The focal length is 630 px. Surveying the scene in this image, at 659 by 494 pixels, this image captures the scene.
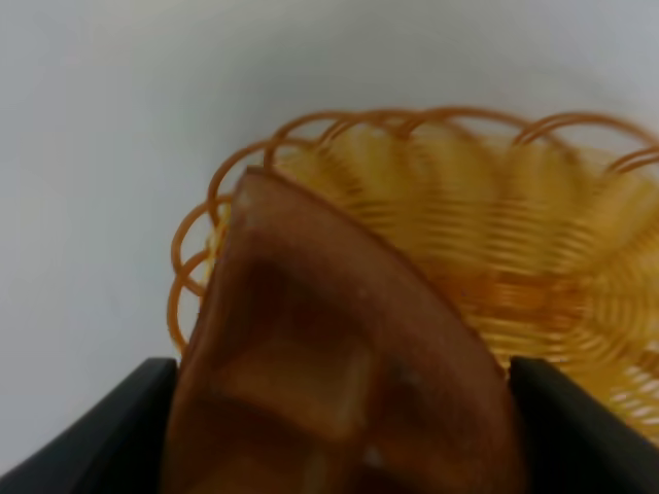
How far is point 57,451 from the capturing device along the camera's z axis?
0.08 metres

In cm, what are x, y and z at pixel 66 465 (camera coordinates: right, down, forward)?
(-3.4, 2.8, 8.0)

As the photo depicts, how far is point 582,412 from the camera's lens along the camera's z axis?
0.10 m

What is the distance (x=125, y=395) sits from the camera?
3.92 inches

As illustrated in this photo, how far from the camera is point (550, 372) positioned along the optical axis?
4.43 inches

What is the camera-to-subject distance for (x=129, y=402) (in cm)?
9.7

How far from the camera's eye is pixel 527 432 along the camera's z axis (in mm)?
114

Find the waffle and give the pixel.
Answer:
(331, 361)

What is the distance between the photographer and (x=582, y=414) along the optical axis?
0.10m

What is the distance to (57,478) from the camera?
0.08 metres

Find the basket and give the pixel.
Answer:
(555,257)
